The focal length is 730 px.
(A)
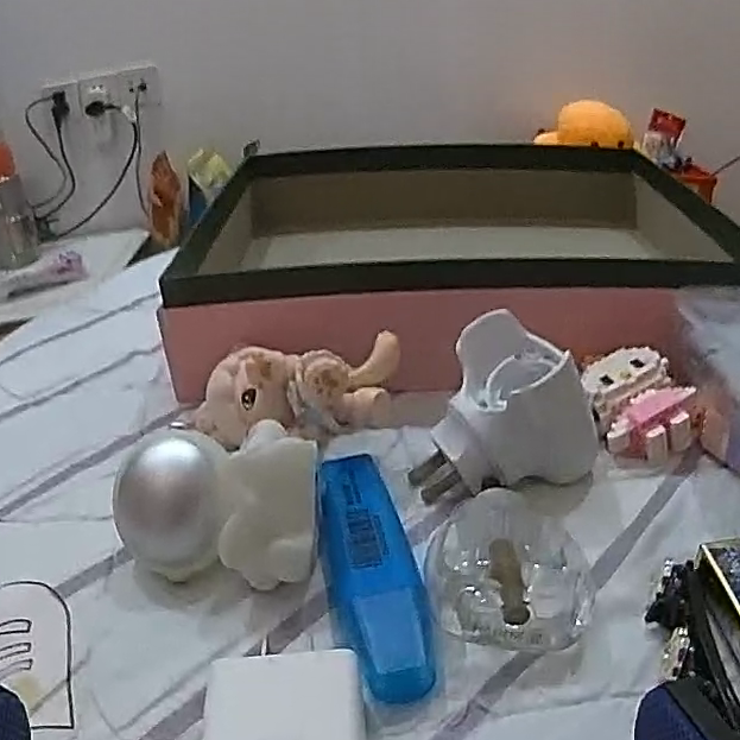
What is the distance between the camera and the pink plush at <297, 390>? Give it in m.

0.267 m

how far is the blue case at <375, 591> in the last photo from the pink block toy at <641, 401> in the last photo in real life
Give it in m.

0.135 m

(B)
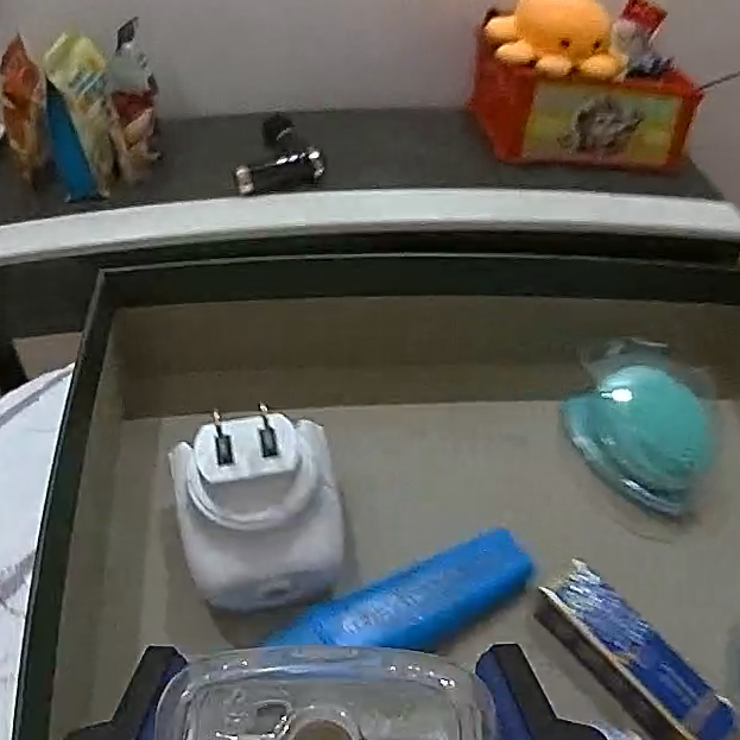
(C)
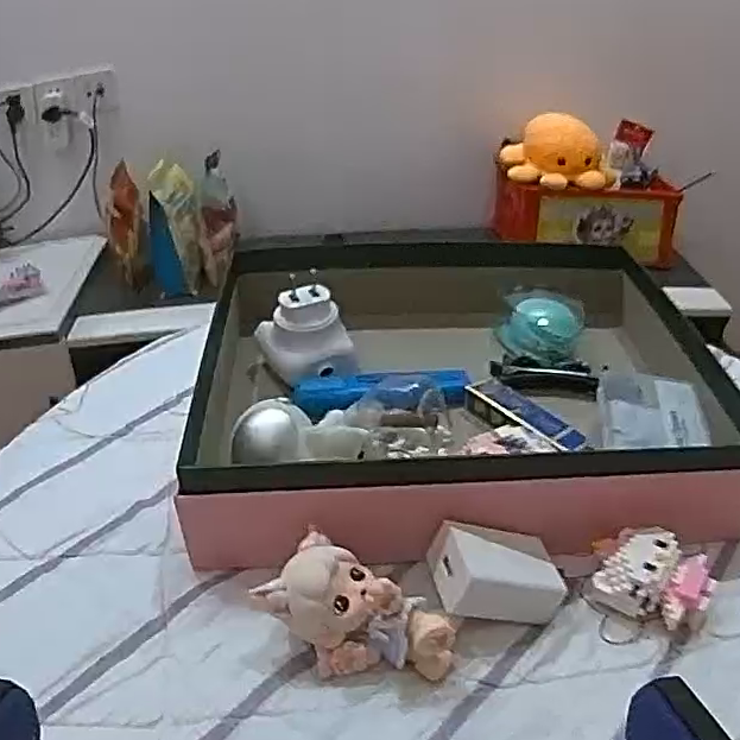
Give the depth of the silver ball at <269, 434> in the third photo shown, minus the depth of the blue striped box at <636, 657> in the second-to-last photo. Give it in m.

0.139 m

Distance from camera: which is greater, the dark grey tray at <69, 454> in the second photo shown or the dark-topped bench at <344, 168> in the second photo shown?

The dark-topped bench

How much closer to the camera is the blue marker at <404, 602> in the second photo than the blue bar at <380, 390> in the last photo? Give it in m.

0.178 m

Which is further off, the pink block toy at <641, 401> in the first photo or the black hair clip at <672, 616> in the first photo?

The pink block toy

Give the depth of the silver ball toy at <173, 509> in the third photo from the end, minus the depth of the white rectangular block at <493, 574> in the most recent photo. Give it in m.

-0.068 m

